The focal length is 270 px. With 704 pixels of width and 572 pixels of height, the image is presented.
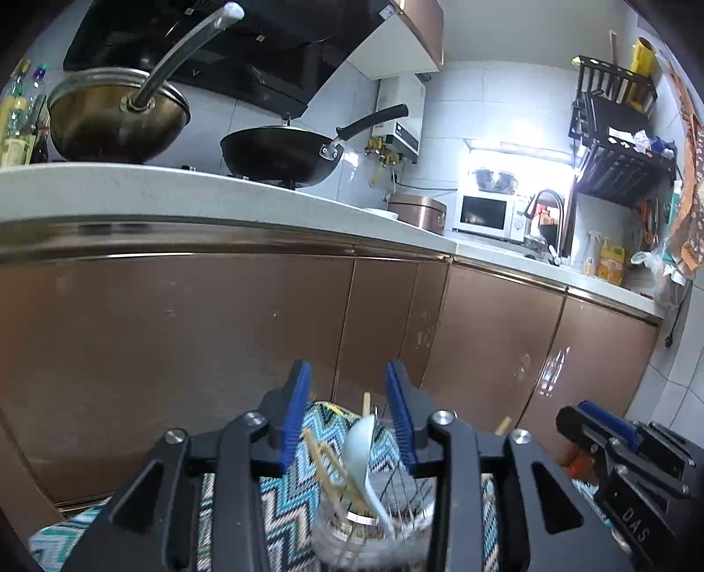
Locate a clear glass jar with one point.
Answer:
[374, 537]

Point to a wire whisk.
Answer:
(405, 484)

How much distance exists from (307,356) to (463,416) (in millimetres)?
833

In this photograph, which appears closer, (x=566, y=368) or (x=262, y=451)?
(x=262, y=451)

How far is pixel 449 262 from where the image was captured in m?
0.934

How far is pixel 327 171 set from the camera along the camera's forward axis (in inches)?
24.41

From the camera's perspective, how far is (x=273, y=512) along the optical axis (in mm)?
223

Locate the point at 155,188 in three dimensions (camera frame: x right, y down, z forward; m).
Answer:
(-0.171, -0.095, 0.182)

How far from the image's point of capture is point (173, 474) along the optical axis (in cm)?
5.1

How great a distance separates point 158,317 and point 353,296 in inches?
13.20

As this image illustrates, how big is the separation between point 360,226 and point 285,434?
1.301ft

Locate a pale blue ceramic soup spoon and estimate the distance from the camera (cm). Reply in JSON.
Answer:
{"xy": [363, 449], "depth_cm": 16.1}

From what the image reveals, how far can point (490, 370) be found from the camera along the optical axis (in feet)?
2.862

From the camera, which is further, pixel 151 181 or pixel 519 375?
pixel 519 375

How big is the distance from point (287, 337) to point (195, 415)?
0.174m

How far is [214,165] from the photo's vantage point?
2.338ft

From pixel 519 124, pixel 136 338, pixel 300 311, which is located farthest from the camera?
pixel 519 124

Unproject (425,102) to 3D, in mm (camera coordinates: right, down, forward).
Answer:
(509, -1283, 1400)

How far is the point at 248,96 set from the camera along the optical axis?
66.6 cm

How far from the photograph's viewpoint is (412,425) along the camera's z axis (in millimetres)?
77
